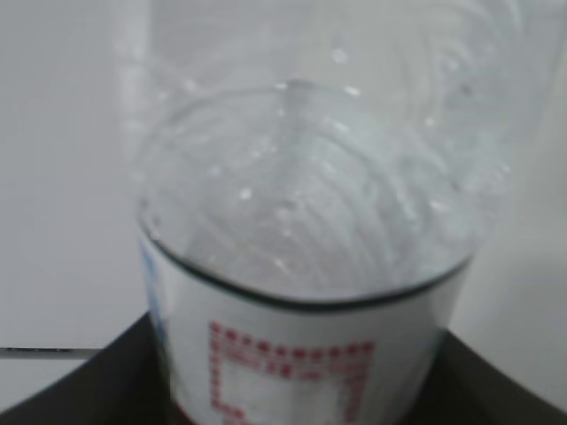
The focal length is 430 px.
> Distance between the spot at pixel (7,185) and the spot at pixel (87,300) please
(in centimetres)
9.5 centimetres
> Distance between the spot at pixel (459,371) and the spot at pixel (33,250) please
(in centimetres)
30.2 centimetres
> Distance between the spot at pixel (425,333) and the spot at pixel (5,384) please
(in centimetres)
31.0 centimetres
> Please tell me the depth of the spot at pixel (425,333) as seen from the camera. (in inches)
3.8 inches
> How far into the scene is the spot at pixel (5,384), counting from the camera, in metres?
0.294 metres
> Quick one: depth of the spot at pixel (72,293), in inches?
12.2 inches
